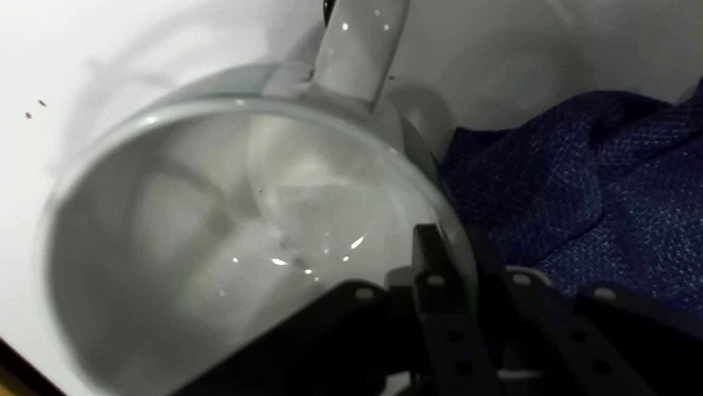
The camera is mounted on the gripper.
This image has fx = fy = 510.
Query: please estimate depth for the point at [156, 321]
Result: 0.165 meters.
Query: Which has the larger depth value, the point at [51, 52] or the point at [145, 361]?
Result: The point at [51, 52].
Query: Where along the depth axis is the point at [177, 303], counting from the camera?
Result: 0.173 meters.
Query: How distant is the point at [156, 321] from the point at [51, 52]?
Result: 0.142 meters.
